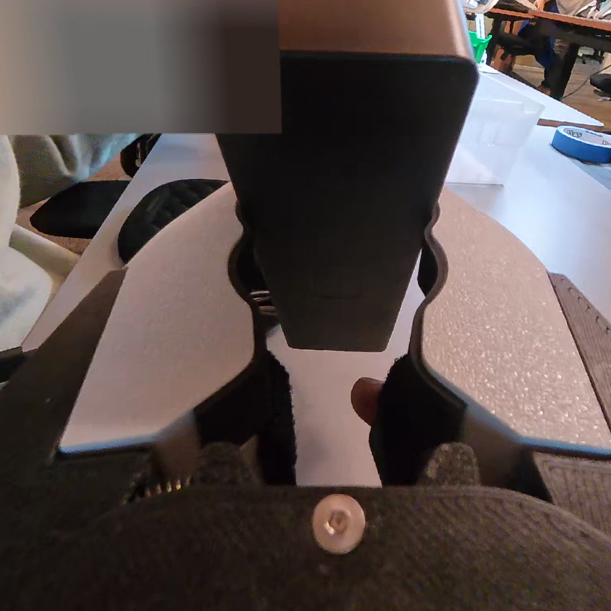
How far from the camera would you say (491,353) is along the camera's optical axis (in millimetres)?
76

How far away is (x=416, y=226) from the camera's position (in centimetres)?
11.1

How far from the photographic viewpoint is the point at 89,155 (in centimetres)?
40.0

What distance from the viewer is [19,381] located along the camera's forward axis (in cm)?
7.7

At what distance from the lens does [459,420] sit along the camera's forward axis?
0.233 feet

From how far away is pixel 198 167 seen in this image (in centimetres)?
44.6

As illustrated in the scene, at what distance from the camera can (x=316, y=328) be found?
0.163 meters

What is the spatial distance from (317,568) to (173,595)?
1.4cm

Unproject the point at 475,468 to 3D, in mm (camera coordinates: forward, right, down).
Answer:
(63, 22, 20)

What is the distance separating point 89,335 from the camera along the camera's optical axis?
0.271ft

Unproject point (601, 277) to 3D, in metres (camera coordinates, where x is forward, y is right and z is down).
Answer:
(0.372, 0.256, -0.027)

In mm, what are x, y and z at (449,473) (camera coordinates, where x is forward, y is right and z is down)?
(62, 19, 20)

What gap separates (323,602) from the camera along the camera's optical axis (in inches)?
2.01
